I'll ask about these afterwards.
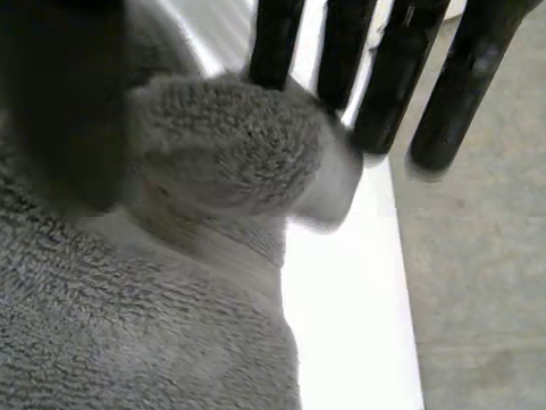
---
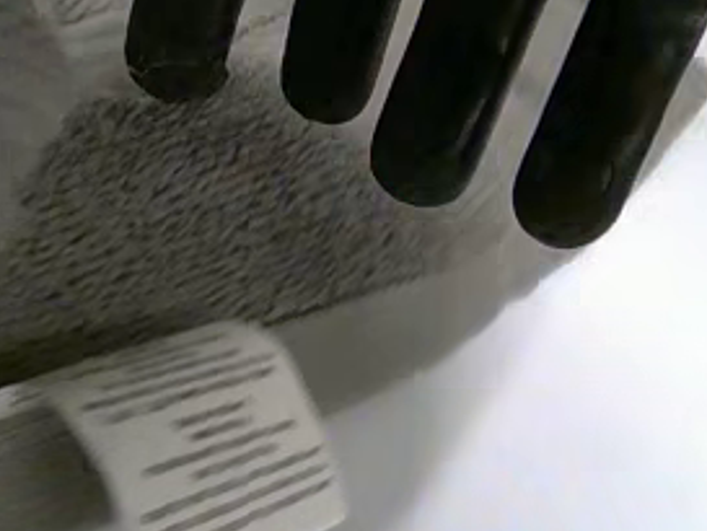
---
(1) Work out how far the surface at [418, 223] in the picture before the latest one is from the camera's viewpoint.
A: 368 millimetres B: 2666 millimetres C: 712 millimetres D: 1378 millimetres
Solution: C
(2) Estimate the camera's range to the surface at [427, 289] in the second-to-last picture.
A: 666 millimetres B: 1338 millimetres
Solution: A
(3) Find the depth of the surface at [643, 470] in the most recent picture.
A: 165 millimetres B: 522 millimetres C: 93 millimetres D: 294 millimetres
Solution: D
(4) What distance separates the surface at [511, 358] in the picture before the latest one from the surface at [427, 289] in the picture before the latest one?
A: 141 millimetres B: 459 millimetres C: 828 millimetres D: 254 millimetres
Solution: A
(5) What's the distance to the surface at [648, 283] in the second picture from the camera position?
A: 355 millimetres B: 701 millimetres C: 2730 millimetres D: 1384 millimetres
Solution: A
